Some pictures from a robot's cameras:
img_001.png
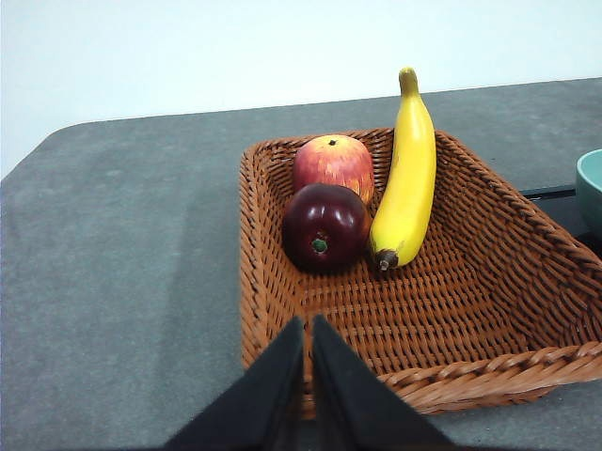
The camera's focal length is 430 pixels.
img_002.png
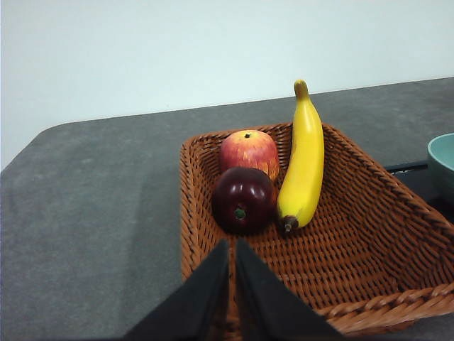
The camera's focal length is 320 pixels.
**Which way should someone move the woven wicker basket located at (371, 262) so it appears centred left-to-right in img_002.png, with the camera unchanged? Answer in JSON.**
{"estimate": "left"}

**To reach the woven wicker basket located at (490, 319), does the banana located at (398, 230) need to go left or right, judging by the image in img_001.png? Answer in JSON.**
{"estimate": "right"}

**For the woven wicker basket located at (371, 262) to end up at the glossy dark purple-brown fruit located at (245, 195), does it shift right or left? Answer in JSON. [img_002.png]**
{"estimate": "left"}

